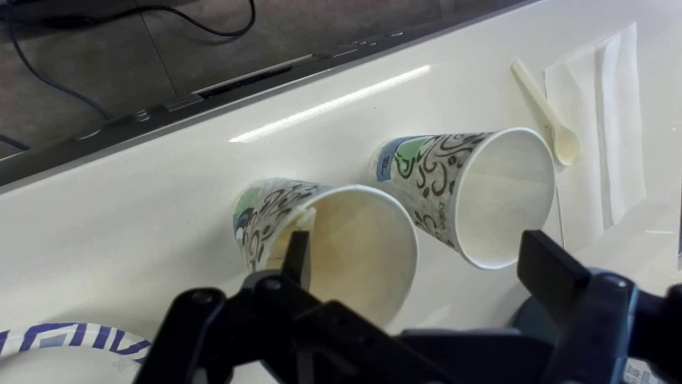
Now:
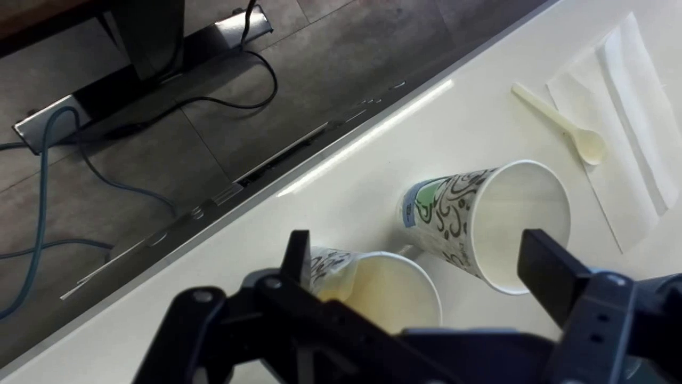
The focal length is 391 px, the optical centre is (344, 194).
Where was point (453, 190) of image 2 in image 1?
[443, 146]
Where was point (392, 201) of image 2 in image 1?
[368, 150]
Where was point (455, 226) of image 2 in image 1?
[439, 184]
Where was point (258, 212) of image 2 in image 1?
[219, 124]
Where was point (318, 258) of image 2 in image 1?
[280, 191]
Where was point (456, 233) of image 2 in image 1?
[438, 192]
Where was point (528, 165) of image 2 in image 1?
[529, 134]
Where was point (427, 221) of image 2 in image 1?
[406, 175]
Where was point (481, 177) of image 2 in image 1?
[479, 137]
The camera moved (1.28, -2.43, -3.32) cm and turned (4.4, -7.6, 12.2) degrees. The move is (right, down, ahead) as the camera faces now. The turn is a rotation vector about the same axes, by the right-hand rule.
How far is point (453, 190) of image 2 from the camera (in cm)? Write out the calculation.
Same point in image 1: (443, 146)
Lens distortion: small
Without the rotation = (443, 146) rotated by (-4.4, 7.6, -12.2) degrees = (489, 149)
Disparity in y = 149 - 190 = -41 px
Pixels from centre = 149 - 194 = -45 px
Depth = (focal length × move down - pixels from centre × move ahead) / disparity = (391 × (-2.43) - (-45) × (-3.32)) / (-41) = (-950.13 - 149.4) / (-41) = -1099.53 / (-41) = 26.8 cm
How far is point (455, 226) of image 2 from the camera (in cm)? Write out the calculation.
Same point in image 1: (439, 184)
Lens distortion: small
Without the rotation = (439, 184) rotated by (-4.4, 7.6, -12.2) degrees = (494, 188)
Disparity in x = 494 - 455 = 39 px
Pixels from centre = 494 - 344 = 150 px
Depth = (focal length × move right - pixels from centre × move ahead) / disparity = (391 × 1.28 - 150 × (-3.32)) / 39 = (500.48 - (-498)) / 39 = 998.48 / 39 = 25.6 cm
